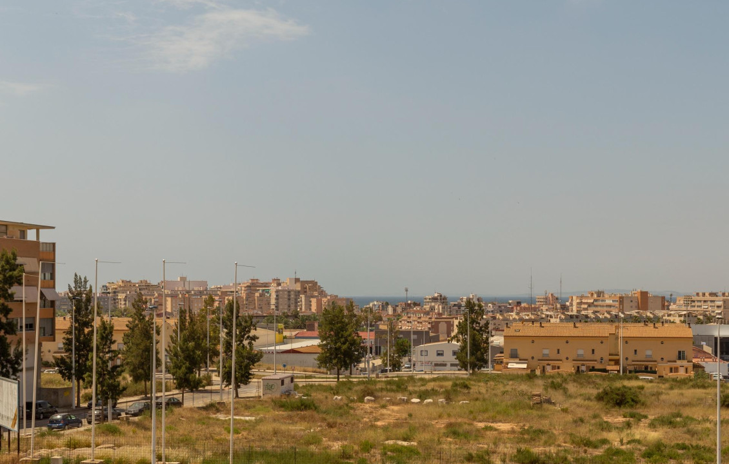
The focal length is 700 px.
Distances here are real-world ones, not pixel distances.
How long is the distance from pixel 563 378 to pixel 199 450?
1924 inches

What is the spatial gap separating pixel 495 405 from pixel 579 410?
600 cm

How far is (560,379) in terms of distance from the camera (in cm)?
7338

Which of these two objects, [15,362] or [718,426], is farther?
[15,362]

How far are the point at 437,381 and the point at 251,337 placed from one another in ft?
73.4

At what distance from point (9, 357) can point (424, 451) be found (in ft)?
84.2

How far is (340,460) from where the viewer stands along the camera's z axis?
33.3 meters

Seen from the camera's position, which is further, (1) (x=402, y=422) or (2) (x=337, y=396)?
(2) (x=337, y=396)

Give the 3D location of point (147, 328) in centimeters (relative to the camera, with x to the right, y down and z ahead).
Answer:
(-1883, 842, 6062)

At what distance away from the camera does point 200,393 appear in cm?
6912

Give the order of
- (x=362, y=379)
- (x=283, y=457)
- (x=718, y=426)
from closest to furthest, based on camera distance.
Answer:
1. (x=718, y=426)
2. (x=283, y=457)
3. (x=362, y=379)

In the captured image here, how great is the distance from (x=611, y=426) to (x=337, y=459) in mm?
19459

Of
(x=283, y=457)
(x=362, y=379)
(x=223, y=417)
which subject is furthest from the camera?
(x=362, y=379)

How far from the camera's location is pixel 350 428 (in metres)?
43.4

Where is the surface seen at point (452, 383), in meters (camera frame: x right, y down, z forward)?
(8.72, 14.99, 69.25)

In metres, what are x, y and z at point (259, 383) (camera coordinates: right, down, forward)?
(-11.49, 16.58, 76.62)

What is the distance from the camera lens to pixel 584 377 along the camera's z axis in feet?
243

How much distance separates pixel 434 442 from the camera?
38.2m

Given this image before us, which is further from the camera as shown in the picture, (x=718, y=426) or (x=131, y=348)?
(x=131, y=348)

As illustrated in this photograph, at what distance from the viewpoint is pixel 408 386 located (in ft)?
224

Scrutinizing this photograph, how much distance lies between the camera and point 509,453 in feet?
114

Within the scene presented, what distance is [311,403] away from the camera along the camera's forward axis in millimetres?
53031

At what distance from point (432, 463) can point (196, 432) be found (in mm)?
15812
